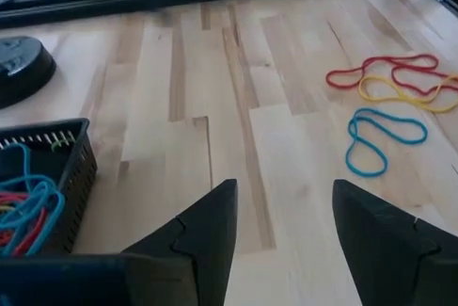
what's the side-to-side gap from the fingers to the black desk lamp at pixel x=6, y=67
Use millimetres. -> Left 315 mm
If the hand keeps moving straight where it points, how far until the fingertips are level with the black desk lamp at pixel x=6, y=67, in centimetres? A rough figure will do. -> Around 27 cm
